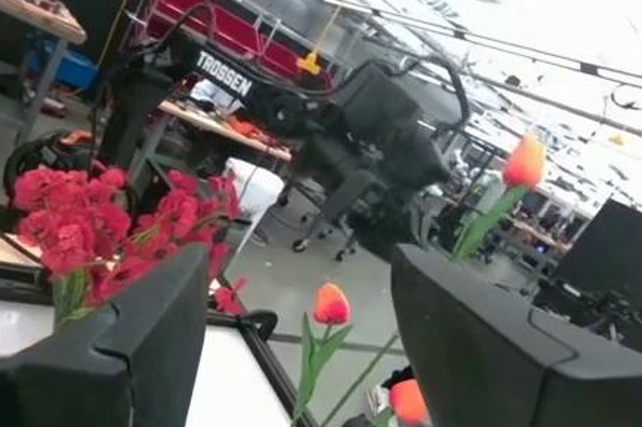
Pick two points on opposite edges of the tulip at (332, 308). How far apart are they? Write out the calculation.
Physical span ≈ 4.0 cm
Edge pixels: (332, 284), (332, 324)
Span in pixels = 324 - 284 = 40 px
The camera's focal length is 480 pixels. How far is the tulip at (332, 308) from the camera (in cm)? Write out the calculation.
Distance = focal length · physical span / span in pixels = 480 · 4.0 / 40 = 48.0 cm
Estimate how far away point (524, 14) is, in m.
4.622
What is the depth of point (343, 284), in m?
4.035
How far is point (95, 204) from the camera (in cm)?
38.6
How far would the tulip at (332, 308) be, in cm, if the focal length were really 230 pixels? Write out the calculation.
Distance = focal length · physical span / span in pixels = 230 · 4.0 / 40 = 23.0 cm
